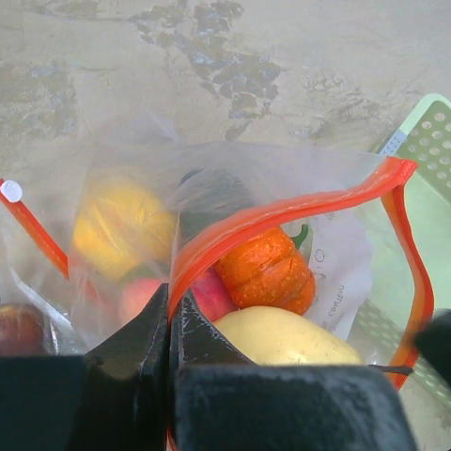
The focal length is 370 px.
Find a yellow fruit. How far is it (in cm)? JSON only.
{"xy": [124, 230], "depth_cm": 29.3}
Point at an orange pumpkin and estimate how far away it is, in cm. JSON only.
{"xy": [266, 272], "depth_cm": 21.6}
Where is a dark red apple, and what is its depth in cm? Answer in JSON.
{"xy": [8, 329], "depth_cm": 24.8}
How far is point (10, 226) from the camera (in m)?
0.317
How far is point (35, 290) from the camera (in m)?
0.292
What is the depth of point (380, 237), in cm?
39.2
